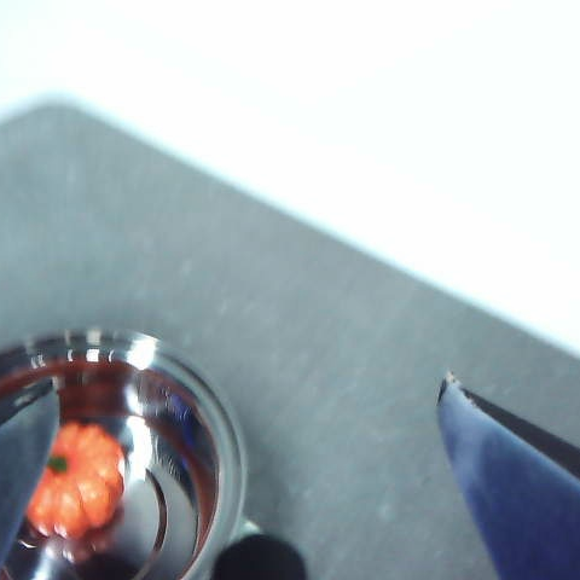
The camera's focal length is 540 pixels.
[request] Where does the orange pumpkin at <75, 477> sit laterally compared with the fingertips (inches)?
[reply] That's 4.9 inches left.
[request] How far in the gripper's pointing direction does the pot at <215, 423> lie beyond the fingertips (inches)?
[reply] Around 9.1 inches to go.
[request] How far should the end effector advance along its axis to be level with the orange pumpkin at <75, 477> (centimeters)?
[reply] 20.1 centimeters or so.
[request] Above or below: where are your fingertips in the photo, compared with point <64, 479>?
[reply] The fingertips appear above point <64, 479> in the photo.
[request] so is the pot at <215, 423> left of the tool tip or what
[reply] yes
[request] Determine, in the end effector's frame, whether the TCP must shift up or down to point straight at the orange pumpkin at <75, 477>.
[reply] You'd move down.
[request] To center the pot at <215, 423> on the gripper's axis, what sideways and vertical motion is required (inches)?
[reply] Move 1.0 inches left and 6.7 inches down.
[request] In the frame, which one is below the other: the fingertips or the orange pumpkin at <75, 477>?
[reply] The orange pumpkin at <75, 477> appears below the fingertips in the frame.
